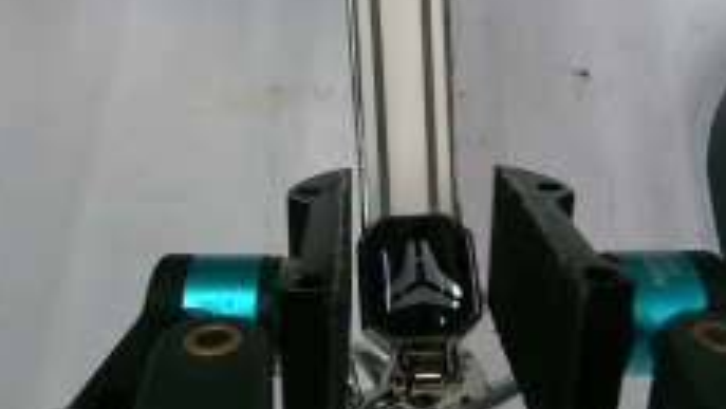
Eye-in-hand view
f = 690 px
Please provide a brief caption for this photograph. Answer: Strap with black emblem between gripper jaws
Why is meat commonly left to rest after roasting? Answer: Resting allows the juices to redistribute, so that less liquid is lost when the meat is carved.
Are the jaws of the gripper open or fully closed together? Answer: The jaws are open, with a gap between them.
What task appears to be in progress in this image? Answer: The gripper appears to be positioning itself to grasp or release a strap-like object.
What's the additional depth of the spot at <150, 242> compared with the point at <416, 274> in metres? Reply in plain English. Answer: The camera's distance to the spot at <150, 242> is greater than its distance to the point at <416, 274> by 0.143 m.
